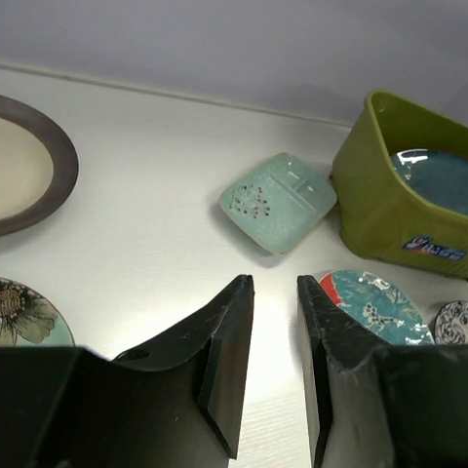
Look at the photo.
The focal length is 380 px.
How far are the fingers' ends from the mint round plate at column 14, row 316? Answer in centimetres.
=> 33.6 cm.
